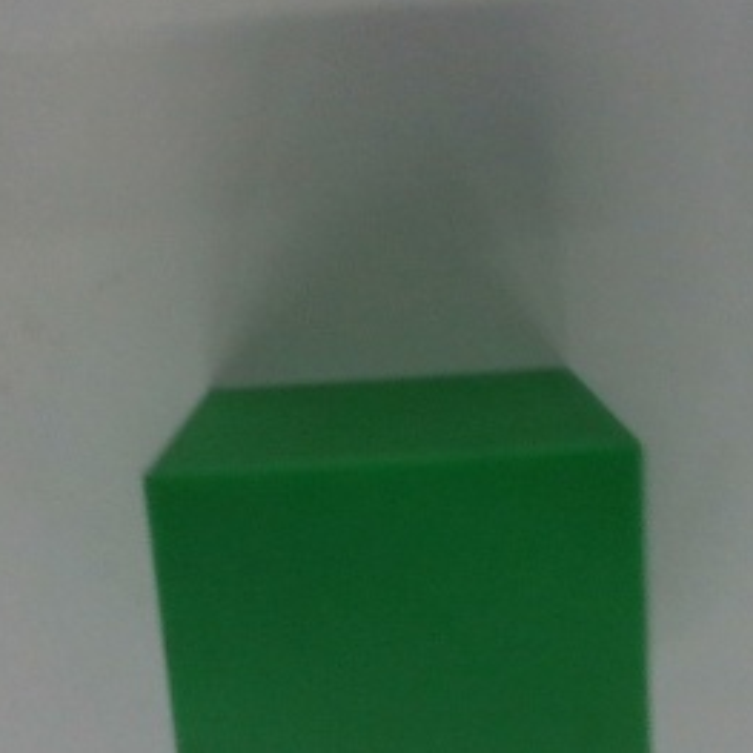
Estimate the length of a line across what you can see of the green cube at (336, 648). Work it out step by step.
Real size ≈ 5.1 cm
Edges: (166, 660), (643, 628)
Size in the image = √((643 - 166)² + (660 - 628)²) = 478 px
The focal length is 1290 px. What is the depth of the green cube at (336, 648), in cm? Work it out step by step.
Depth = focal length × real size / size in the image = 1290 × 5.1 / 478 = 13.8 cm
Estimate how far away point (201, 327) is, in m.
0.171
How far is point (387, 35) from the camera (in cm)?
16.3
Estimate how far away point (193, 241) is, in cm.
16.9
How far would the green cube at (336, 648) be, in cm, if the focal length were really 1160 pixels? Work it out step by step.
Depth = focal length × real size / size in the image = 1160 × 5.1 / 478 = 12.4 cm
